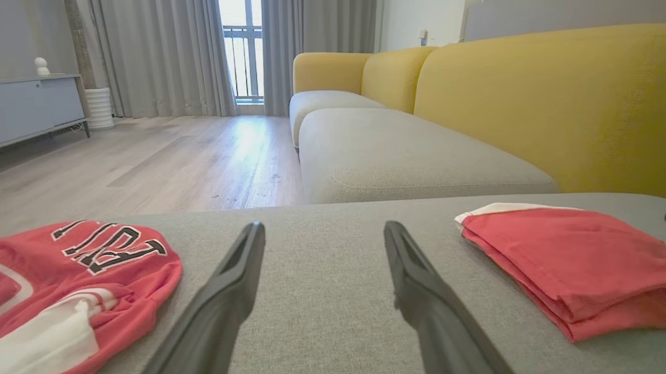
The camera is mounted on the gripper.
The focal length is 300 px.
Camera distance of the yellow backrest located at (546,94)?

0.82 m

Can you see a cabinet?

yes

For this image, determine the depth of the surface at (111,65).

3.24 m

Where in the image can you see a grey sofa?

(396,157)

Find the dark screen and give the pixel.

not in view

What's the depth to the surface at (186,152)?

2.13 m

